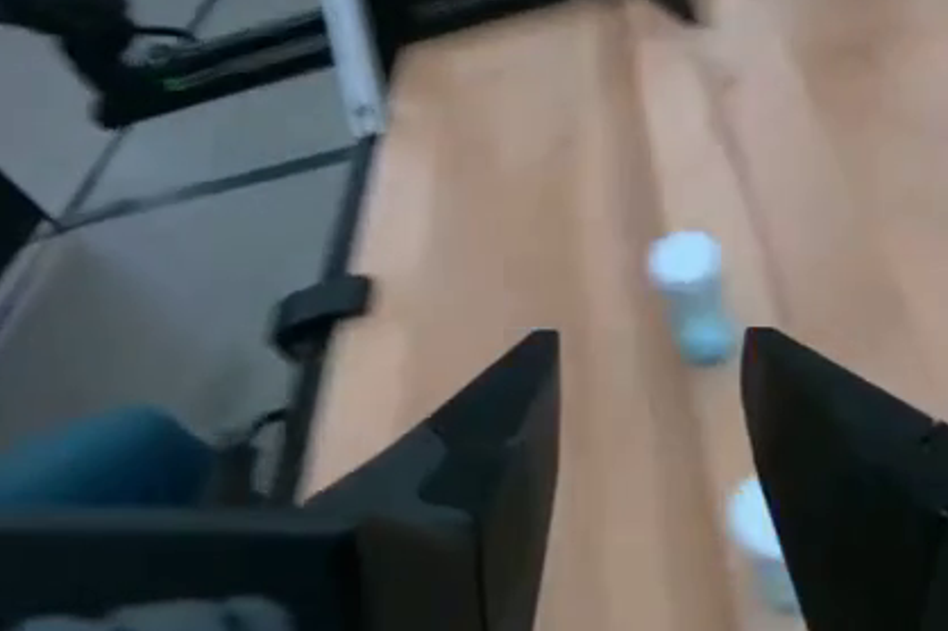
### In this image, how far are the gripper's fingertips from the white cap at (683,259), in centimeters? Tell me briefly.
17.6 centimeters in a straight line.

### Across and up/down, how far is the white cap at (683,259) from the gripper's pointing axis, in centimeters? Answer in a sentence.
Move the gripper 2.9 centimeters to the right and 5.4 centimeters down.

